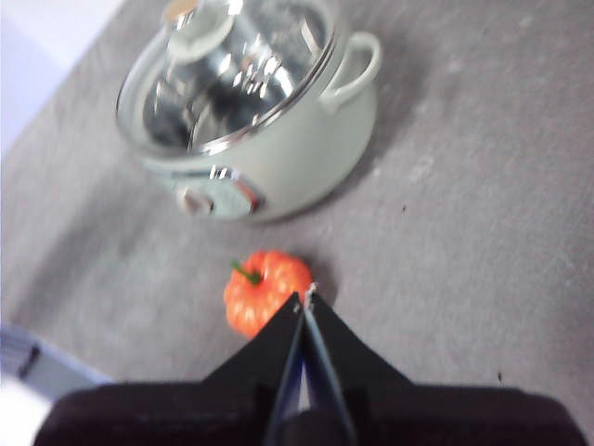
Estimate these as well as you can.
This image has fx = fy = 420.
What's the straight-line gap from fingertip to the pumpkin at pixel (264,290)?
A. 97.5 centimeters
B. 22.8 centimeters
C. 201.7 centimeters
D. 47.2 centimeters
B. 22.8 centimeters
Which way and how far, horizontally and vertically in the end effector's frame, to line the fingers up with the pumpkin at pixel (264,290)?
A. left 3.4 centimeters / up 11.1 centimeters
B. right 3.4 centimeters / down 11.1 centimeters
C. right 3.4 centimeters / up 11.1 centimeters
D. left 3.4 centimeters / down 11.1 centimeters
D. left 3.4 centimeters / down 11.1 centimeters
